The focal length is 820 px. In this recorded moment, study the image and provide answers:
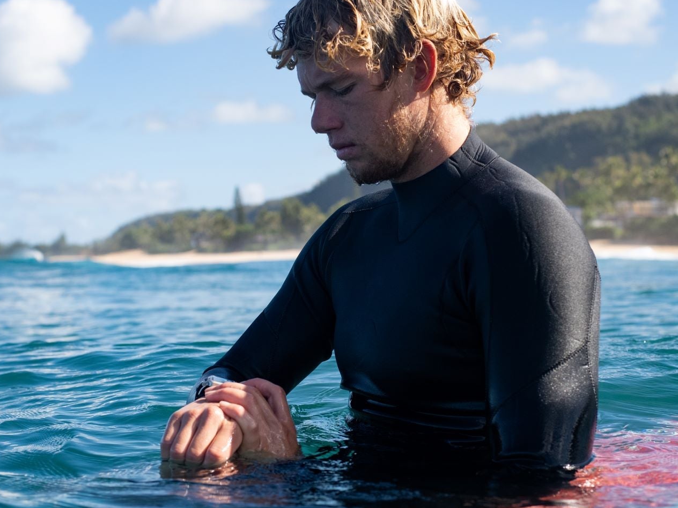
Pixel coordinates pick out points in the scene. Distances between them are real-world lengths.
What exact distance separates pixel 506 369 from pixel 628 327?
713cm

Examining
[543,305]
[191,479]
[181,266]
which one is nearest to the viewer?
[543,305]

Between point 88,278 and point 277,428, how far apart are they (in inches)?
1425

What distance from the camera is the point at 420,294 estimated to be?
2483mm

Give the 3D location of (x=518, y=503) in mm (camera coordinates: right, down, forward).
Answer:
(485, 674, 2192)

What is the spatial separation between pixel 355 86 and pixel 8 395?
3.98 meters

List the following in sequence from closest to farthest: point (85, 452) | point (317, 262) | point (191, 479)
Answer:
point (191, 479) → point (317, 262) → point (85, 452)

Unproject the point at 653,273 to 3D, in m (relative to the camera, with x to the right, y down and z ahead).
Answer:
(9.69, 0.60, 25.06)

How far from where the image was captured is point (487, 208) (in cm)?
237

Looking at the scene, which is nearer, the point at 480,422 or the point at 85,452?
the point at 480,422

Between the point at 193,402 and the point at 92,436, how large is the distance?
1.60 meters

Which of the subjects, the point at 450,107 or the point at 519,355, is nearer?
the point at 519,355

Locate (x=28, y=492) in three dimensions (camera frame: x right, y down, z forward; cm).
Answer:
(-109, 84, 290)

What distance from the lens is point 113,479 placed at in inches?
116

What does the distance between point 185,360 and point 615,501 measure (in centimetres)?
501

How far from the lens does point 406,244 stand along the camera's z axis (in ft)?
8.60

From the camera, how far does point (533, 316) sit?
2170mm

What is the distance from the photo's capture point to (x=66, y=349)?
829 centimetres

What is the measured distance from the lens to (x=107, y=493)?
8.88 ft

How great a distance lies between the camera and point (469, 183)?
2522mm

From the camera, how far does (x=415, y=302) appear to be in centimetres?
249

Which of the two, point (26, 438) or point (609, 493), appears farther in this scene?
point (26, 438)

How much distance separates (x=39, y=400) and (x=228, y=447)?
3.13 m
